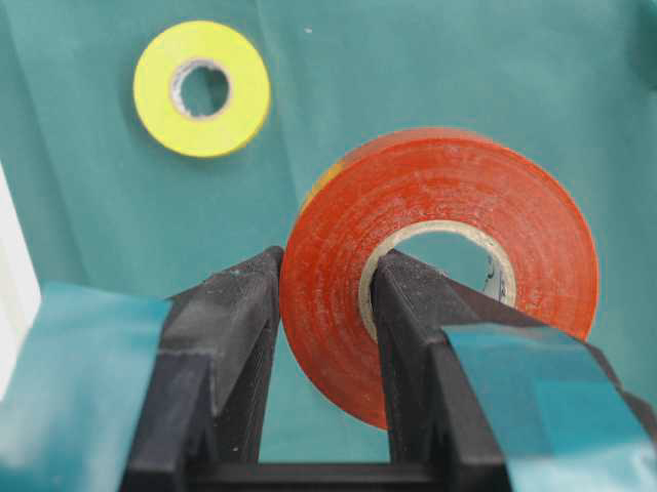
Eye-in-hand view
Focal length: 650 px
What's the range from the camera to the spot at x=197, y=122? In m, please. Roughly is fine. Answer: ~0.37 m
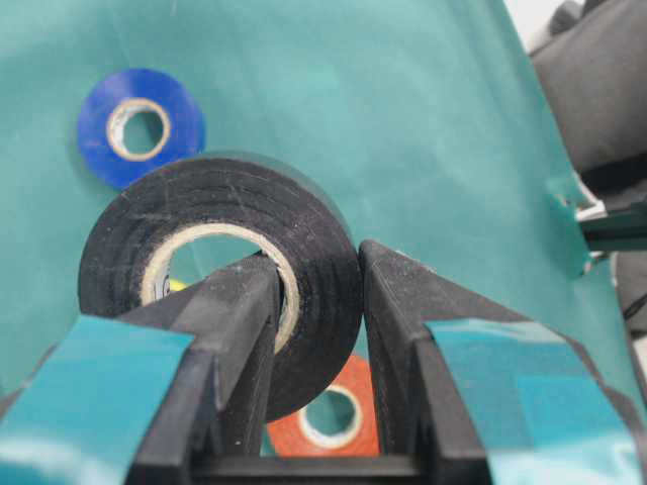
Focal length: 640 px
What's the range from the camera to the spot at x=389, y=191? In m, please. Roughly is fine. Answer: ~0.41 m
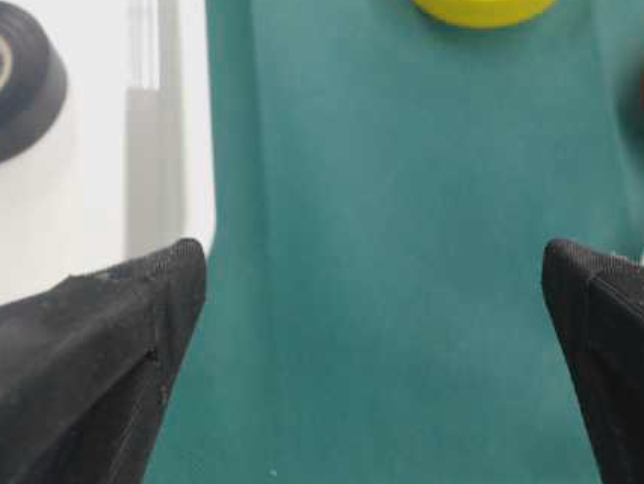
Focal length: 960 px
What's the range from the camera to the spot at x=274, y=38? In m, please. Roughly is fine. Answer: ~0.39 m
